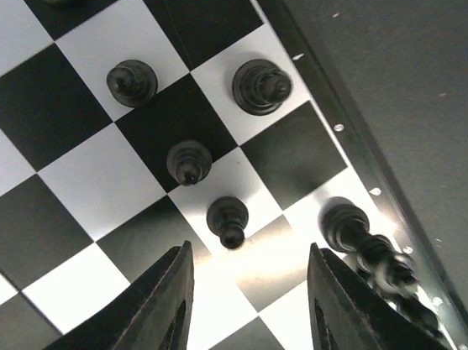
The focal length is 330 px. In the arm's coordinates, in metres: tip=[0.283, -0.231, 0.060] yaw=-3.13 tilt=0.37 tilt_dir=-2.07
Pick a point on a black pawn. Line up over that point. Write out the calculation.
Black pawn: pixel (227, 219)
Going straight down, the gripper lands at: (246, 249)
Error right in the image ≈ -0.005 m
Error up in the image ≈ 0.007 m
Image right, in the arm's axes = (cos(yaw), sin(yaw)) = (cos(-3.13), sin(-3.13)) = (-1.000, -0.012)
Image up, in the arm's axes = (-sin(yaw), cos(yaw)) = (0.012, -1.000)
Move = error right × image right + error up × image up = -0.005 × (-1.000, -0.012) + 0.007 × (0.012, -1.000) = (0.005, -0.007) m
New position = tip + move = (0.283, -0.231) + (0.005, -0.007) = (0.288, -0.238) m
Distance to move = √(0.005² + (-0.007)²) = 0.009 m
Already lined up (within 0.02 m)? 0.009 < 0.02, so yes
